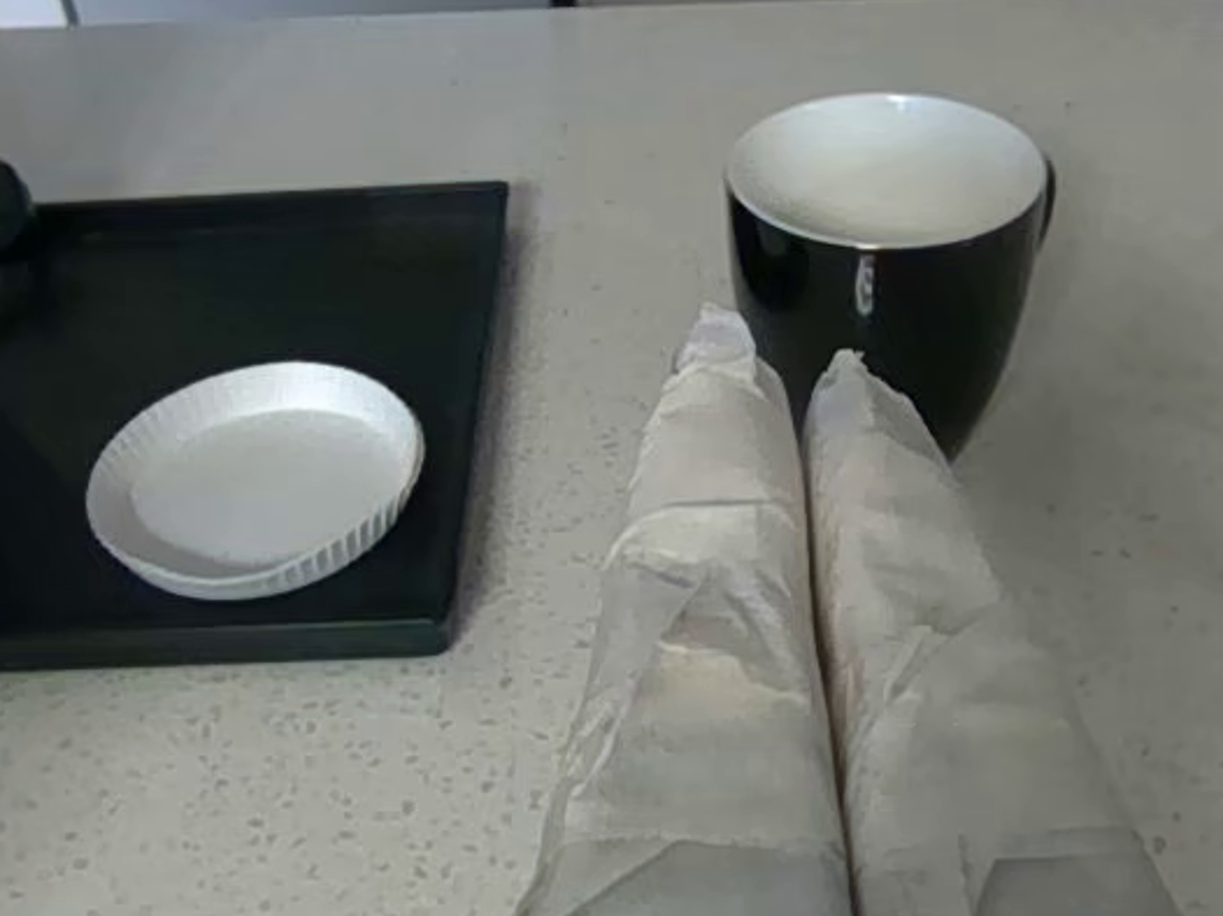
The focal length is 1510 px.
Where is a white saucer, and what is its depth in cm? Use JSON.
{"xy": [252, 482], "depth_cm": 46.8}
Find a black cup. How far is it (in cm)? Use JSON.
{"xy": [882, 184], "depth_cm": 44.4}
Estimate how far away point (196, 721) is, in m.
0.400
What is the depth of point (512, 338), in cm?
52.6
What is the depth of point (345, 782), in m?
0.384
